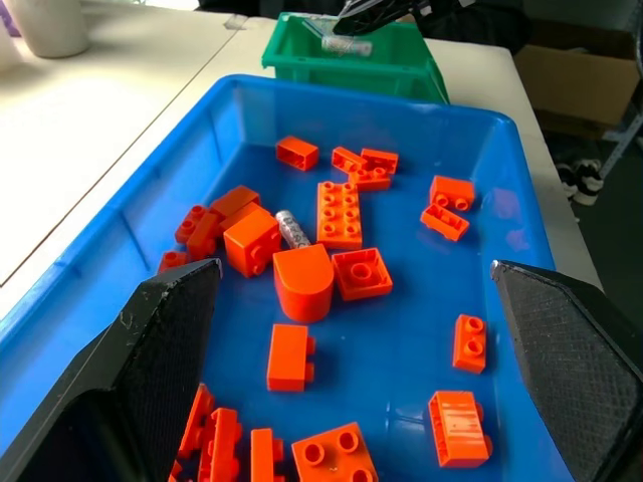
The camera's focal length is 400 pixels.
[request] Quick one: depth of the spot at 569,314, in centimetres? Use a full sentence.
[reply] The spot at 569,314 sits 7.0 cm from the camera.
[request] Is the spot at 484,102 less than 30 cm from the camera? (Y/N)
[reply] N.
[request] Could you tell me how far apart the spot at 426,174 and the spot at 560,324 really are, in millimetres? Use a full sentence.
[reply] Measured point to point, the spot at 426,174 and the spot at 560,324 are 272 mm apart.
